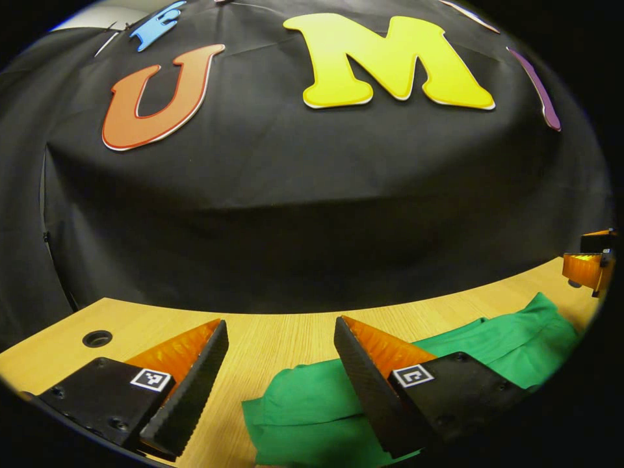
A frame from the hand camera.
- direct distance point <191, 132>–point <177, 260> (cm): 24
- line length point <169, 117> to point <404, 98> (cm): 39
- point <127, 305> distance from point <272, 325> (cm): 31
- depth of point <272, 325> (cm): 25
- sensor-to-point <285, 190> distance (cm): 27
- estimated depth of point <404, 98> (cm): 25
